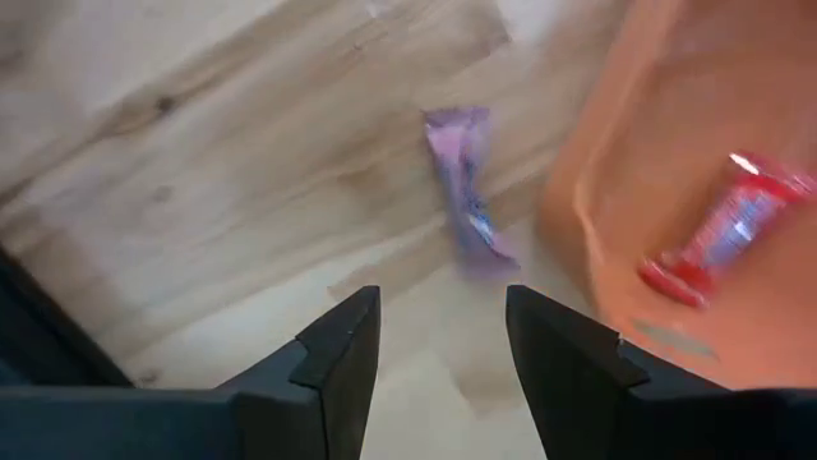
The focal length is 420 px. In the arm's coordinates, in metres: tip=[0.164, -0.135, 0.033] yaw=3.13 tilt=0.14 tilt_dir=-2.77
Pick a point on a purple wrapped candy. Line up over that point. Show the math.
Purple wrapped candy: pixel (462, 192)
Going straight down, the gripper lands at: (420, 243)
Error right in the image ~ 0.016 m
Error up in the image ~ 0.019 m
Image right, in the arm's axes = (cos(yaw), sin(yaw)) = (cos(3.13), sin(3.13)) = (-1.000, 0.012)
Image up, in the arm's axes = (-sin(yaw), cos(yaw)) = (-0.012, -1.000)
Move = error right * image right + error up * image up = 0.016 * (-1.000, 0.012) + 0.019 * (-0.012, -1.000) = (-0.016, -0.019) m
Goal = tip + move = (0.164, -0.135) + (-0.016, -0.019) = (0.148, -0.154) m
Distance to move = sqrt((-0.016)**2 + (-0.019)**2) = 0.025 m
Lined up before moving (within 0.02 m)? 0.025 >= 0.02, so no
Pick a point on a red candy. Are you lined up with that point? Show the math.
Red candy: pixel (715, 233)
Going straight down, the gripper lands at: (420, 243)
Error right in the image ~ 0.107 m
Error up in the image ~ 0.005 m
Image right, in the arm's axes = (cos(yaw), sin(yaw)) = (cos(3.13), sin(3.13)) = (-1.000, 0.012)
Image up, in the arm's axes = (-sin(yaw), cos(yaw)) = (-0.012, -1.000)
Move = error right * image right + error up * image up = 0.107 * (-1.000, 0.012) + 0.005 * (-0.012, -1.000) = (-0.107, -0.004) m
Goal = tip + move = (0.164, -0.135) + (-0.107, -0.004) = (0.057, -0.139) m
Distance to move = sqrt((-0.107)**2 + (-0.004)**2) = 0.107 m
Lined up (within 0.02 m)? 0.107 >= 0.02, so no
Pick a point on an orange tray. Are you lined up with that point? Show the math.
Orange tray: pixel (664, 153)
Going straight down, the gripper lands at: (420, 243)
Error right in the image ~ 0.090 m
Error up in the image ~ 0.033 m
Image right, in the arm's axes = (cos(yaw), sin(yaw)) = (cos(3.13), sin(3.13)) = (-1.000, 0.012)
Image up, in the arm's axes = (-sin(yaw), cos(yaw)) = (-0.012, -1.000)
Move = error right * image right + error up * image up = 0.090 * (-1.000, 0.012) + 0.033 * (-0.012, -1.000) = (-0.090, -0.032) m
Goal = tip + move = (0.164, -0.135) + (-0.090, -0.032) = (0.074, -0.167) m
Distance to move = sqrt((-0.090)**2 + (-0.032)**2) = 0.096 m
Lined up (within 0.02 m)? 0.096 >= 0.02, so no
